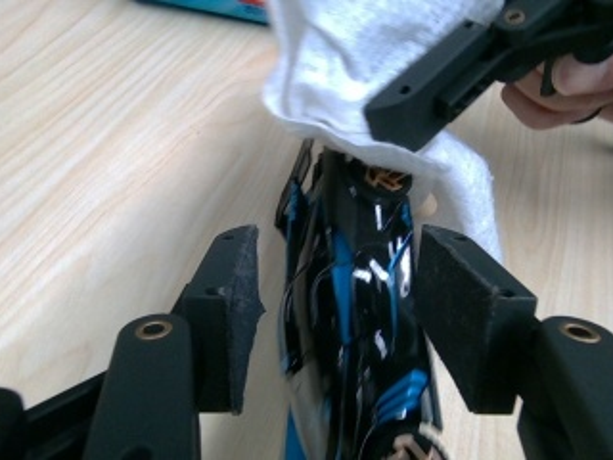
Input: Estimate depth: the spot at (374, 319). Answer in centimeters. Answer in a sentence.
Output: The spot at (374, 319) appears at a camera distance of 9.4 cm.
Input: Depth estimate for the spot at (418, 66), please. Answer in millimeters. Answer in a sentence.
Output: The distance from the camera to the spot at (418, 66) is 113 mm.
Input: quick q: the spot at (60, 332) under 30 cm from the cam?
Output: yes
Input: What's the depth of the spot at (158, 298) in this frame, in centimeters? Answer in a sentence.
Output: From the viewpoint of this photo, the spot at (158, 298) is 16.6 cm away.
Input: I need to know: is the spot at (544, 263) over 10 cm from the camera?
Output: yes
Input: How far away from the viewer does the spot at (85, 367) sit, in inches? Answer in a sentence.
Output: The spot at (85, 367) has a depth from the camera of 5.8 in.
